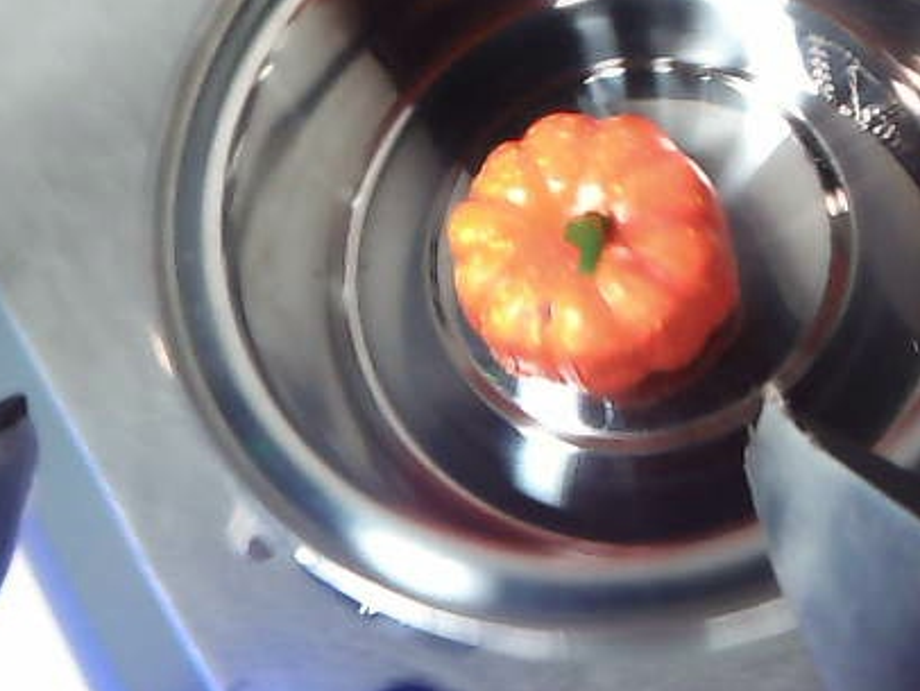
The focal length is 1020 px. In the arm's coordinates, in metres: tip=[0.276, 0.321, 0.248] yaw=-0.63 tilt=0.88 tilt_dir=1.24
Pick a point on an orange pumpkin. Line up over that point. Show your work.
Orange pumpkin: pixel (594, 252)
Going straight down, the gripper lands at: (628, 609)
Error right in the picture ~ 0.013 m (measured parallel to the ground, though from here the point appears left of the landing spot)
Error up in the picture ~ 0.074 m
Picture right, in the arm's axes = (cos(yaw), sin(yaw)) = (cos(-0.63), sin(-0.63)) = (0.808, -0.589)
Picture up, in the arm's axes = (-sin(yaw), cos(yaw)) = (0.589, 0.808)
Move = error right * picture right + error up * picture up = 0.013 * (0.808, -0.589) + 0.074 * (0.589, 0.808) = (0.054, 0.052) m
Goal = tip + move = (0.276, 0.321) + (0.054, 0.052) = (0.330, 0.373) m
Distance to move = sqrt(0.054**2 + 0.052**2) = 0.075 m
Lined up before the move (within 0.02 m)? 0.075 >= 0.02, so no
